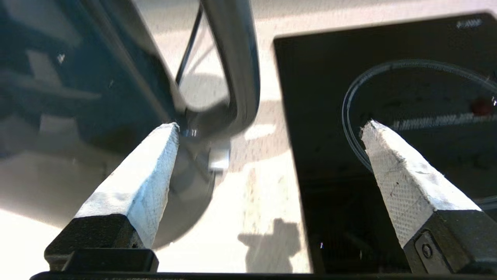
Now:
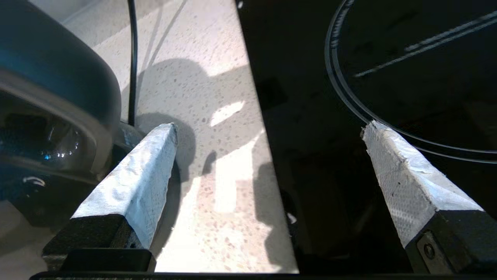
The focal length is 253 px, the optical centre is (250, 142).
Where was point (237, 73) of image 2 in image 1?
[271, 104]
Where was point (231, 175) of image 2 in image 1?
[260, 179]
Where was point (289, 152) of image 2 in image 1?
[308, 171]
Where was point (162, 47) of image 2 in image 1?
[204, 61]
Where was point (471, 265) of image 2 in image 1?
on the gripper
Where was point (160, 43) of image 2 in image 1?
[203, 58]
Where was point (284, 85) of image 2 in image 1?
[309, 123]
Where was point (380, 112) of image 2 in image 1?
hidden
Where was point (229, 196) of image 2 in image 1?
[257, 194]
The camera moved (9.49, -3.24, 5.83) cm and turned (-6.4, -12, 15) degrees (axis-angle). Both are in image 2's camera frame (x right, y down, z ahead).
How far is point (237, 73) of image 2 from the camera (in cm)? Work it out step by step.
Match in image 1: (271, 104)
Lens distortion: small
Corrected for the turn = (271, 104) rotated by (6.4, 12, -15) degrees = (311, 61)
Shift in x = 311 - 237 = 74 px
Pixels from centre = 311 - 250 = 61 px
Depth = (focal length * move right - pixels from centre * move ahead) / shift = (253 * 9.49 - 61 * 5.83) / 74 = (2400.97 - 355.63) / 74 = 2045.34 / 74 = 27.6 cm
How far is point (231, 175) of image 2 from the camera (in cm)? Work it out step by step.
Match in image 1: (260, 179)
Lens distortion: small
Corrected for the turn = (260, 179) rotated by (6.4, 12, -15) degrees = (319, 140)
Shift in x = 319 - 231 = 88 px
Pixels from centre = 319 - 250 = 69 px
Depth = (focal length * move right - pixels from centre * move ahead) / shift = (253 * 9.49 - 69 * 5.83) / 88 = (2400.97 - 402.27) / 88 = 1998.7 / 88 = 22.7 cm
